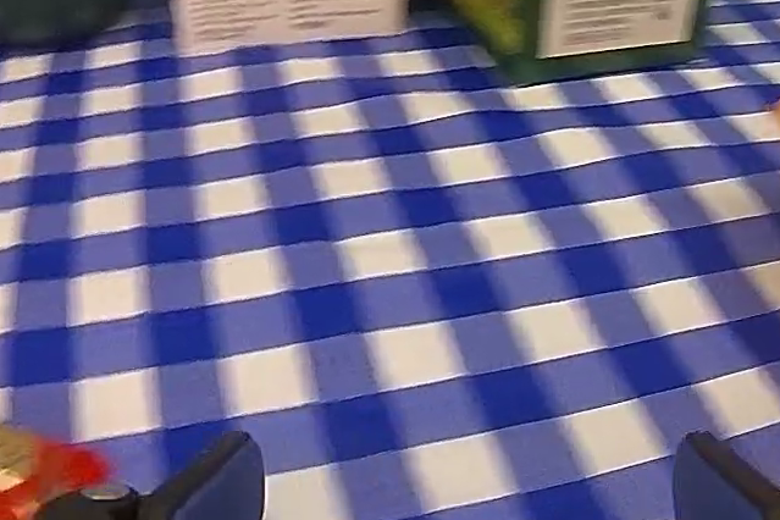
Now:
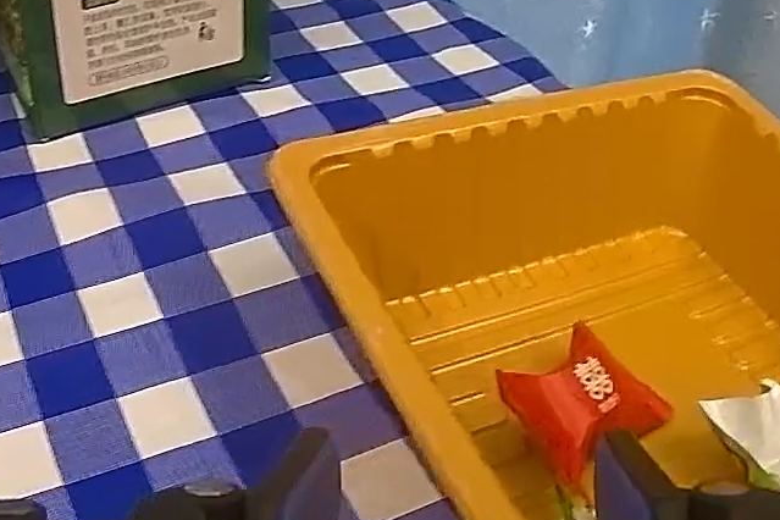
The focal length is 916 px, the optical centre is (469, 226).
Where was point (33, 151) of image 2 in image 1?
[512, 93]
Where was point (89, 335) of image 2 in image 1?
[601, 238]
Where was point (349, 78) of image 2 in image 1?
[764, 69]
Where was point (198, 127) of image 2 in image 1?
[652, 92]
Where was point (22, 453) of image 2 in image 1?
[562, 321]
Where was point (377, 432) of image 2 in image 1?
out of view
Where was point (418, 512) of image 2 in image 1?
out of view
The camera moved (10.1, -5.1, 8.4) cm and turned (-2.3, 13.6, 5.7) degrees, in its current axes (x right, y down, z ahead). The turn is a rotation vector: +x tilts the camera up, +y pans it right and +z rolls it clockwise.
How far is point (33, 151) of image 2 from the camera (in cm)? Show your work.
Match in image 1: (512, 93)
Lens distortion: too large to triangulate
Estimated depth ≈ 38.7 cm
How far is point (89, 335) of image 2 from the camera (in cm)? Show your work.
Match in image 1: (601, 238)
Lens distortion: too large to triangulate
Estimated depth ≈ 31.0 cm
